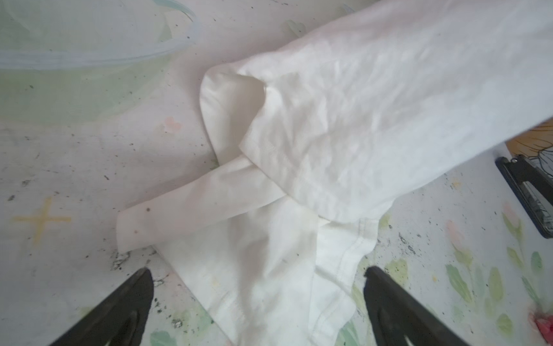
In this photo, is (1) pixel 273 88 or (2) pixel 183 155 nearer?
(1) pixel 273 88

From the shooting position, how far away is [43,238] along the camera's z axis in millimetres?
146

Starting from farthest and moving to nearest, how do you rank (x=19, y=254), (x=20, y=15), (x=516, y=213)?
(x=516, y=213) > (x=20, y=15) > (x=19, y=254)

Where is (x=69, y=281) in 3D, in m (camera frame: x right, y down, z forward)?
(-0.146, 0.071, 0.147)

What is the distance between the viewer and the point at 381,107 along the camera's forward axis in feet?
0.509

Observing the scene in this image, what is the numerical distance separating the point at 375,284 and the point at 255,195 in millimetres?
111

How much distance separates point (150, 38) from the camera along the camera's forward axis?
224mm

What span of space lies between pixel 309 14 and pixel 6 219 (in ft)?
1.435

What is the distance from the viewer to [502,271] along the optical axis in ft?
1.225

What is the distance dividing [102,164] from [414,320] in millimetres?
219

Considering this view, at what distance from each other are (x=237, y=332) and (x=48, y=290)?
138 mm

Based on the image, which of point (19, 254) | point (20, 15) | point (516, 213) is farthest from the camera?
point (516, 213)

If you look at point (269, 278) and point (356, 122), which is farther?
point (269, 278)

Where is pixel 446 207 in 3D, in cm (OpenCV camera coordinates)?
(26.0, 4.8, 36.2)

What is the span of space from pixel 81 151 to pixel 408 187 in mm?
263

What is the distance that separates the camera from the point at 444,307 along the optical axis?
0.298m

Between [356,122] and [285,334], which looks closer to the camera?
[356,122]

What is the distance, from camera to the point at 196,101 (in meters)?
0.226

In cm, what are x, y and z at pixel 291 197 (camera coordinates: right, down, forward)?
(1.2, 1.9, 18.8)

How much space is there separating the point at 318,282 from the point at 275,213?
0.082 m

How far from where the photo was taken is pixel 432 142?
0.516 ft

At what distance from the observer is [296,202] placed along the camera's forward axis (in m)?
0.189

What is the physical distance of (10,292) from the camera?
0.133m
